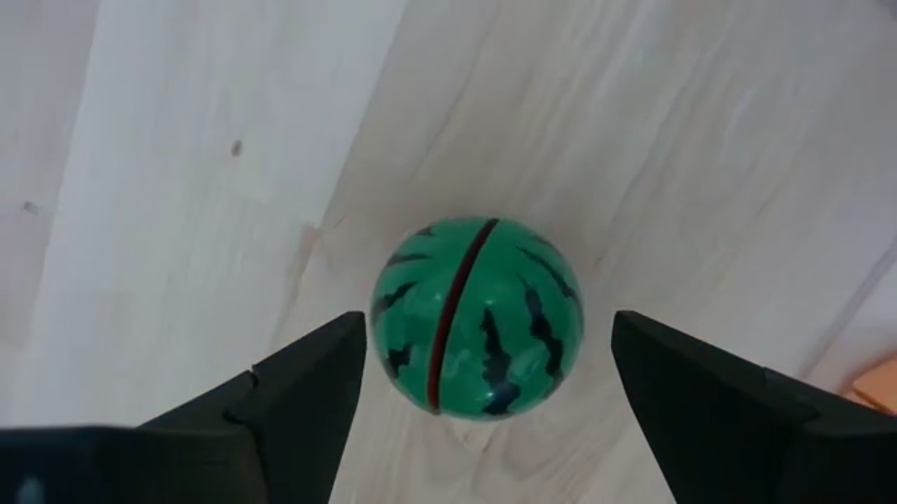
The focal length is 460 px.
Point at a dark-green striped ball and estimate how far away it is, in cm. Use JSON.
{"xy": [477, 336], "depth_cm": 11.3}
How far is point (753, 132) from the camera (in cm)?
15.5
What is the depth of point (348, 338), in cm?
9.2
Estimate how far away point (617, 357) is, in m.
0.106
